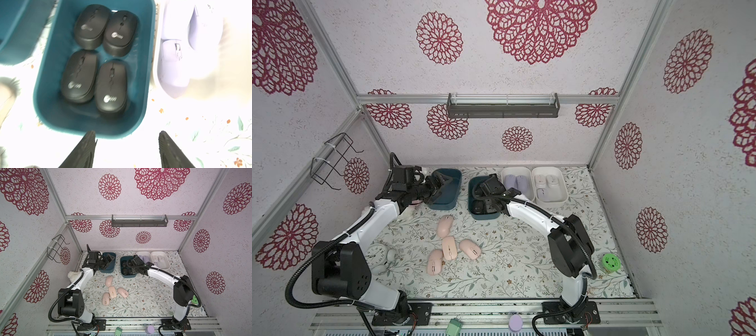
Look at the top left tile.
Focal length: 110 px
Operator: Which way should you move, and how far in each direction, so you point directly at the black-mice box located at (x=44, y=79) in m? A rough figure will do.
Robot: 0.13 left, then 0.00 up
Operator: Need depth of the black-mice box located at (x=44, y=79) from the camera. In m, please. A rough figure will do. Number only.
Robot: 0.18
